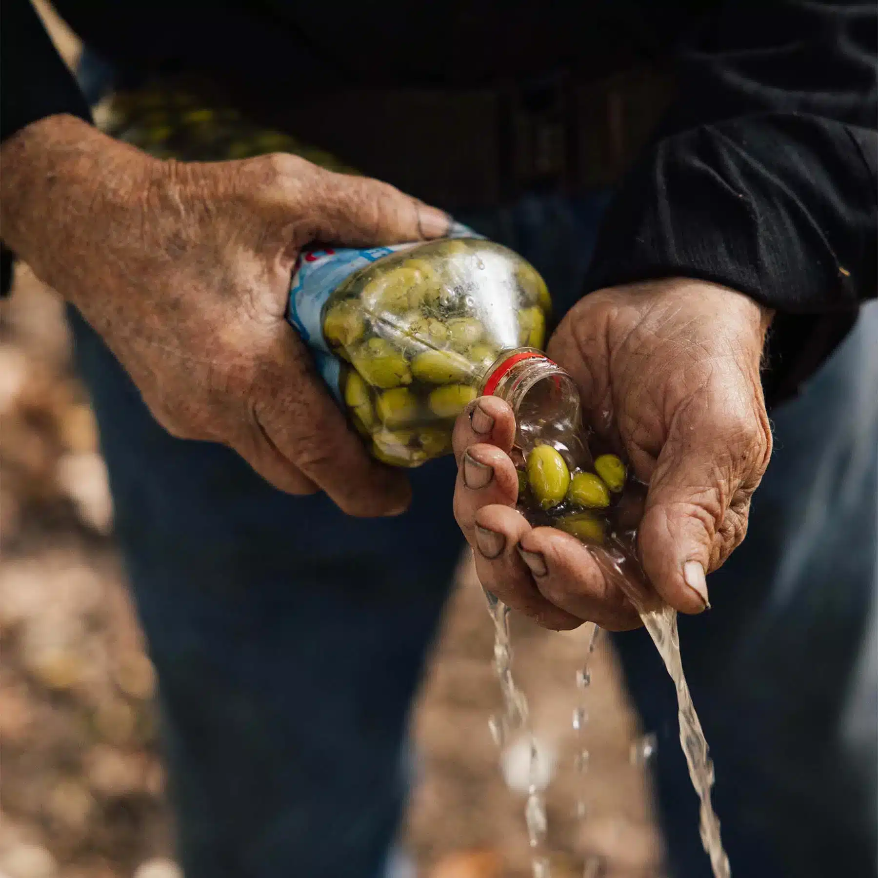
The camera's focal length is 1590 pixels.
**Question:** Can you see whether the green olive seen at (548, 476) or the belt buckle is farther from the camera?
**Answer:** the belt buckle

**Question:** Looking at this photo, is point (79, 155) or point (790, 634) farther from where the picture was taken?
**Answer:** point (790, 634)

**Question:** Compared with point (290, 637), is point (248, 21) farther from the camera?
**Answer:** no

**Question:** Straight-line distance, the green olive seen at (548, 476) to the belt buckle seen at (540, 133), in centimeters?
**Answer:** 20.7 cm

